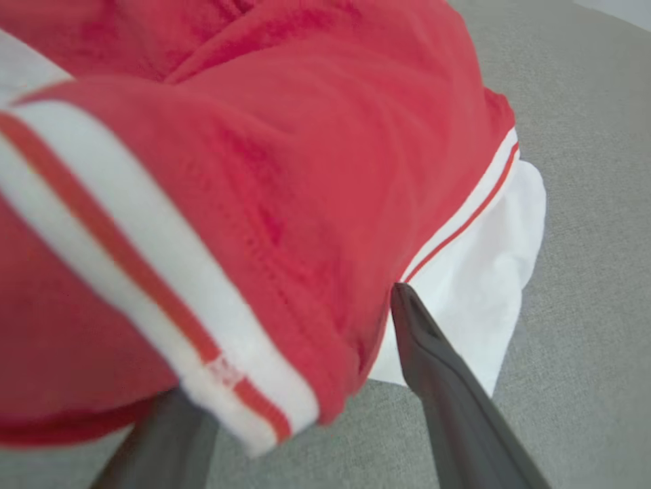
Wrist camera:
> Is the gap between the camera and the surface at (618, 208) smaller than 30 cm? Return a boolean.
true
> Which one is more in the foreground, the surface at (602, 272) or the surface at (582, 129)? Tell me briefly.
The surface at (602, 272).
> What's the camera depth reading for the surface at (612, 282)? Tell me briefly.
I'd estimate 19.3 cm.
